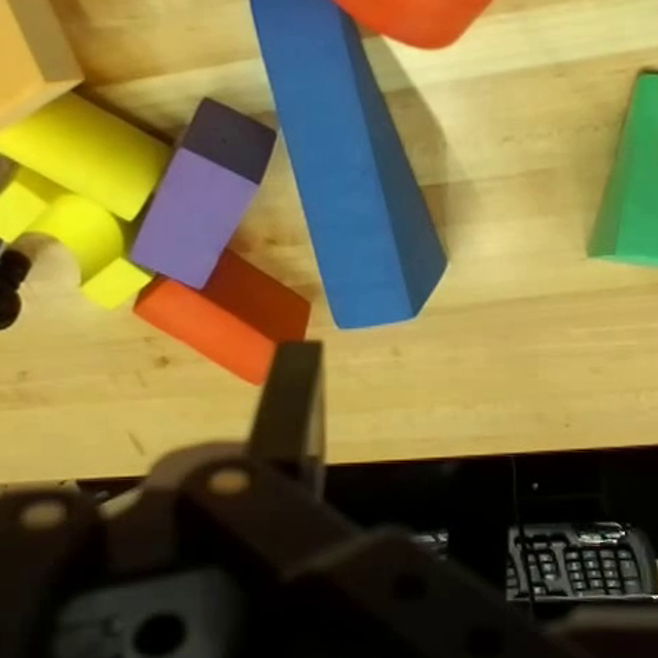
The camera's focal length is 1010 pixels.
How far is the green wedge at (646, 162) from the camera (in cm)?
40.2
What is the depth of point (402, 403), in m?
0.577
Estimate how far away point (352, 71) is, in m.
0.397
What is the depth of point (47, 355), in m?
0.581
